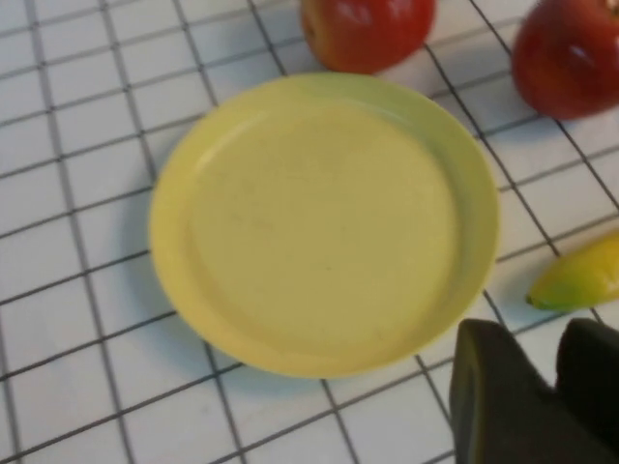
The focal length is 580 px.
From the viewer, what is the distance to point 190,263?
0.318m

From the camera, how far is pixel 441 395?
0.287 meters

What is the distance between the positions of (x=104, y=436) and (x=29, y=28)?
28.3 cm

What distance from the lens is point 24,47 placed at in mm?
396

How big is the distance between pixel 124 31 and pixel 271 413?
27.4cm

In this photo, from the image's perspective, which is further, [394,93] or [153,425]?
[394,93]

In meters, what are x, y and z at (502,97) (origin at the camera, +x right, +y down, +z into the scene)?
(0.120, -0.087, 0.360)

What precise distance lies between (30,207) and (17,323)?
0.070 meters

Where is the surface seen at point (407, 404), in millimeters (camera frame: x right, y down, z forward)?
(50, 81, 287)

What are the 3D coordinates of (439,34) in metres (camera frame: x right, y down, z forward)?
(0.087, -0.134, 0.384)

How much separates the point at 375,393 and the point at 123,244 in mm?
161

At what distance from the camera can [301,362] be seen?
290 mm

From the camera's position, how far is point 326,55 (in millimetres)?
350

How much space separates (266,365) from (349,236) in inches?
3.41

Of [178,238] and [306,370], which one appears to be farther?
[178,238]

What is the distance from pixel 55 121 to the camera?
1.209ft

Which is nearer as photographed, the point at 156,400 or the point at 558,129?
the point at 156,400

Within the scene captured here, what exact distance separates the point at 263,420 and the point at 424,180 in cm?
15.9

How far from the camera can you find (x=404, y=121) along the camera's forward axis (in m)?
0.352

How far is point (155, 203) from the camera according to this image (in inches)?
12.68

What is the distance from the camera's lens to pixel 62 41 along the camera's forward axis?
39.8 cm
